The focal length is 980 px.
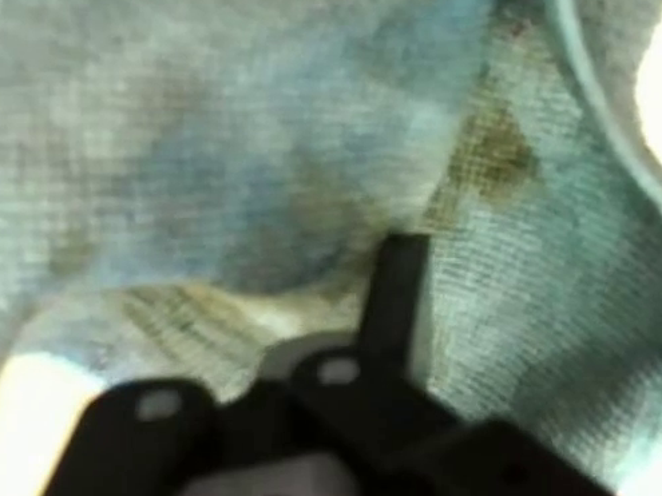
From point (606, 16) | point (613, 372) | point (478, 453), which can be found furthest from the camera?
point (613, 372)

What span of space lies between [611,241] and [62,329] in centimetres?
10.5

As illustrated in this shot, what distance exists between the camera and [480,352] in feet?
0.657

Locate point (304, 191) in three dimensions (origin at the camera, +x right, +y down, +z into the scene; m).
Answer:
(-0.003, -0.008, 0.137)

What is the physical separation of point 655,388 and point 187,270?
3.11 inches

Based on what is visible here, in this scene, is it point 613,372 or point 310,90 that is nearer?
point 310,90

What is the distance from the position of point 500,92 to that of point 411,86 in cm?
4.1

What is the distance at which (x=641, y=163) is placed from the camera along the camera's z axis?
138mm

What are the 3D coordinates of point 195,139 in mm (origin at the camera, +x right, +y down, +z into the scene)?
(-16, -14, 127)

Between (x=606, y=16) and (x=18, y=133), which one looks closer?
(x=18, y=133)

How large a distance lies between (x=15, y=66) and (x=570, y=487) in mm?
73

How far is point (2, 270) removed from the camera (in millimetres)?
124

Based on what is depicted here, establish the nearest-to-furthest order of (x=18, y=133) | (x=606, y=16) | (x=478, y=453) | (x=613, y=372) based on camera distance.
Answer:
(x=478, y=453), (x=18, y=133), (x=606, y=16), (x=613, y=372)

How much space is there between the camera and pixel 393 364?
0.401ft

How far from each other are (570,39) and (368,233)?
0.042 m

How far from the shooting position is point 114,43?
11.8 cm

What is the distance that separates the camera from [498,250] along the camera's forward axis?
0.191 meters

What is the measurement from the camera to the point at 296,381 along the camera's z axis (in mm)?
116

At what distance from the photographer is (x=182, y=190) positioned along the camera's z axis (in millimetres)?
128

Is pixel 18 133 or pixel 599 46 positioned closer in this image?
pixel 18 133

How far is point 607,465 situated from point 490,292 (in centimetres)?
4.2

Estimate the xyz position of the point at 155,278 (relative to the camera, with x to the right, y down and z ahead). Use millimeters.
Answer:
(-22, 4, 133)

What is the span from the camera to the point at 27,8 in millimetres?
106
